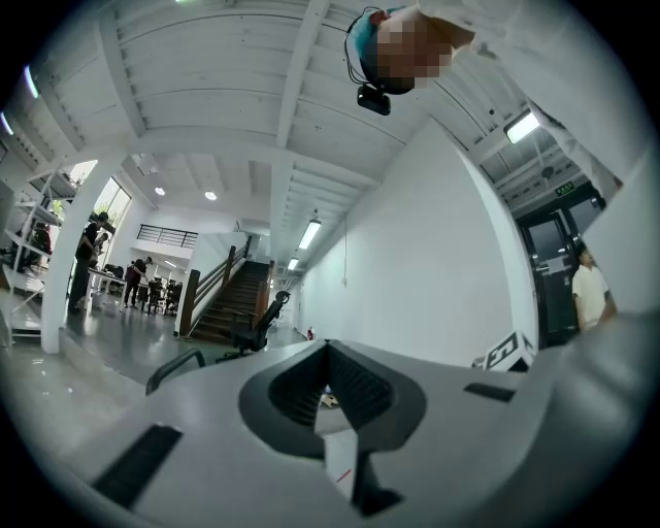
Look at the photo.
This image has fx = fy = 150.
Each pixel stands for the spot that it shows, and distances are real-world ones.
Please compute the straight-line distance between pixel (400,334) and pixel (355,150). The distance is about 1.91 m.
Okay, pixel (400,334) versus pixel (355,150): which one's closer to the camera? Pixel (400,334), I think.
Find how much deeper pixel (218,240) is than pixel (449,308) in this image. by 2.47 m
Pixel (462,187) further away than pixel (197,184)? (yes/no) No
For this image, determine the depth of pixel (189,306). 2.13 m.
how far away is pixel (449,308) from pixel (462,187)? 0.80 m or so.
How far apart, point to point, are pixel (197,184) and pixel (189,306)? I get 4.86 m.
